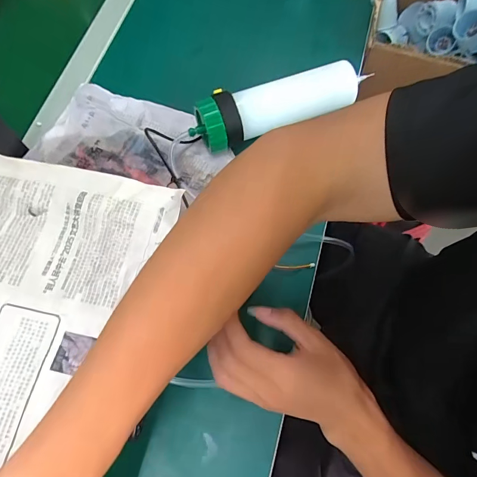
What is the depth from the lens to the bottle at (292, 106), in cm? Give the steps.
Edges: (188, 133), (355, 70)
True size across the line of sight ≈ 21.5 cm
Size in the image = √((355 − 188)² + (133 − 70)²) = 178 px
Focal length ≈ 350 px
Depth = focal length × true size ÷ size in the image = 350 × 21.5 ÷ 178 = 42.3 cm
